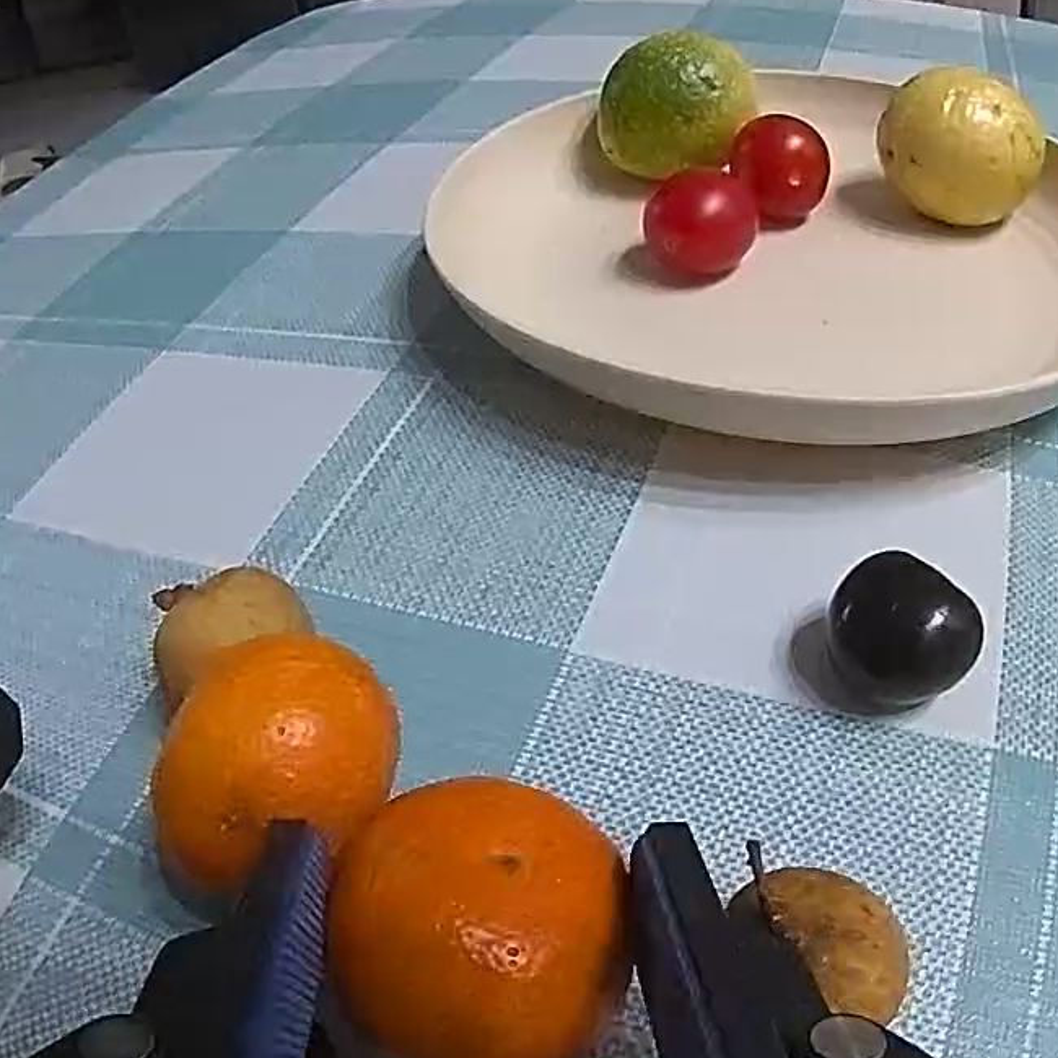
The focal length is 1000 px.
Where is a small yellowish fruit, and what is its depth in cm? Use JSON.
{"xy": [235, 606], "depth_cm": 17.5}
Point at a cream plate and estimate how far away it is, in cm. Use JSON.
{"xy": [868, 326], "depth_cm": 24.1}
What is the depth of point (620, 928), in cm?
11.6
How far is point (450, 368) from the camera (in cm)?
25.9
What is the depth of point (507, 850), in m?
0.117
